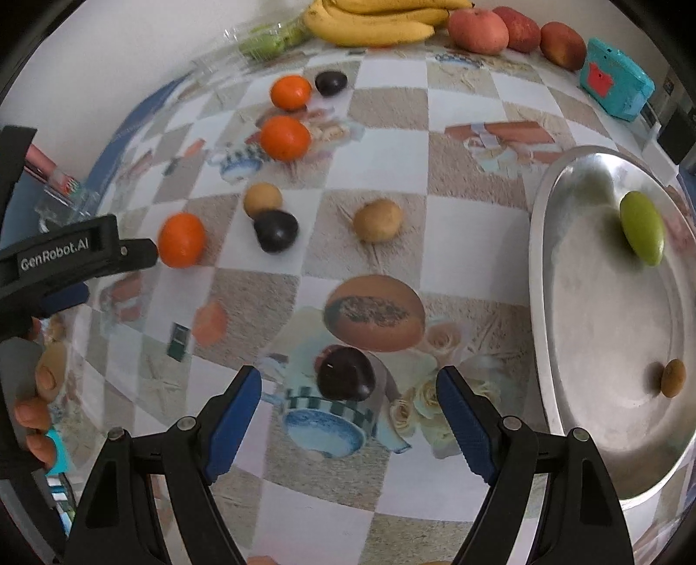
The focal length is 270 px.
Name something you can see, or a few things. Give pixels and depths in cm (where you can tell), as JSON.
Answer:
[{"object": "metal tray", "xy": [578, 330]}, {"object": "teal box", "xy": [615, 84]}, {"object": "small brown fruit", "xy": [673, 377]}, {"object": "dark plum", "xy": [346, 377], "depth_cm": 11.2}, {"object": "green fruit", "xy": [642, 233]}]

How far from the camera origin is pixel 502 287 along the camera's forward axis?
0.413 feet

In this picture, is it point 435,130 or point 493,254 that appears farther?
point 435,130

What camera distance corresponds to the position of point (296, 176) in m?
0.173

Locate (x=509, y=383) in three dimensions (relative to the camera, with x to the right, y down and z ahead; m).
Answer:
(0.083, 0.043, 0.113)

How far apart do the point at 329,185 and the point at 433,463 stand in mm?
175

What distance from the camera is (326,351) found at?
0.138 metres

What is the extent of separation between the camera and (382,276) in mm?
142

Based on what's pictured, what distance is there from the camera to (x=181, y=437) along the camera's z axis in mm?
60

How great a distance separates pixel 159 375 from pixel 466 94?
0.338m

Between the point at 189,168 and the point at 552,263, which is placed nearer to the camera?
the point at 552,263

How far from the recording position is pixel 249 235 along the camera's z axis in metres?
0.168

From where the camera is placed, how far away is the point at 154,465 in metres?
0.053

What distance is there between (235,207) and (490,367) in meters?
0.196

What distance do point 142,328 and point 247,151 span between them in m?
0.176

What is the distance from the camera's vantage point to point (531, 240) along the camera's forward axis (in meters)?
0.097

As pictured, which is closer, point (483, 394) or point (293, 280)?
point (483, 394)

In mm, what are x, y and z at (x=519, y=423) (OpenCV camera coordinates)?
(55, 40, 66)
